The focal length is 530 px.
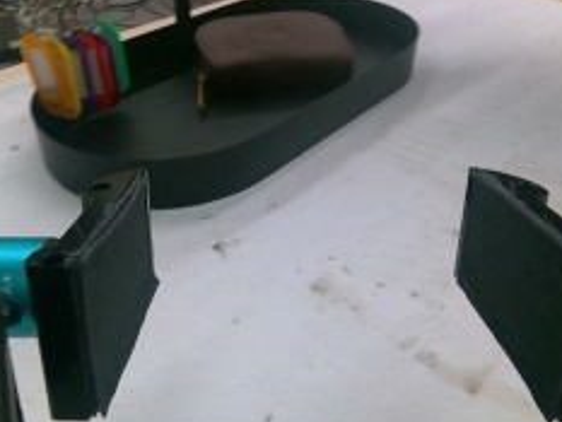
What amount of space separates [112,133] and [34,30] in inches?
2.83

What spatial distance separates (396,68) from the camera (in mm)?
357

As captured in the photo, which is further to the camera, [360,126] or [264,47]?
[264,47]

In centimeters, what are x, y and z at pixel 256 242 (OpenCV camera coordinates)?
(-1.2, 1.5, 24.7)

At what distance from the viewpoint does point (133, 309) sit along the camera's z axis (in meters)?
0.09

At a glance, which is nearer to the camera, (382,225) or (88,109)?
(382,225)

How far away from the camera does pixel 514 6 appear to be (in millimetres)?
526

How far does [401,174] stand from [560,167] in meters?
0.09

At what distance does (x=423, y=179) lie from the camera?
28.9 centimetres

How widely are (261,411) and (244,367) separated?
0.02 meters

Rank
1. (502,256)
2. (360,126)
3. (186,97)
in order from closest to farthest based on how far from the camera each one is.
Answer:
(502,256)
(360,126)
(186,97)

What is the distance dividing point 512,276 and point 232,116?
0.27 m

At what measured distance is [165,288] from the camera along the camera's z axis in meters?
0.22

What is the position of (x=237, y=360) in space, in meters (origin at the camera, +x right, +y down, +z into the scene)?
(-0.016, 0.056, 0.196)

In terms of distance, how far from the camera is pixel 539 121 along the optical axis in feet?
1.12

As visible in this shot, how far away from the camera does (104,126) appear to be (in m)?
0.33

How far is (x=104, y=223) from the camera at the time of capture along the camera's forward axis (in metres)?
0.08

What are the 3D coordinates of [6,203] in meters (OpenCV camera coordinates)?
(-0.143, -0.004, 0.266)

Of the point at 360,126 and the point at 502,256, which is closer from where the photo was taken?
the point at 502,256

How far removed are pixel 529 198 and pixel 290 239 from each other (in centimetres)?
16.3

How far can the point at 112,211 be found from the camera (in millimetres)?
88

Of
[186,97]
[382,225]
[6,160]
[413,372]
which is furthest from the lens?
[186,97]
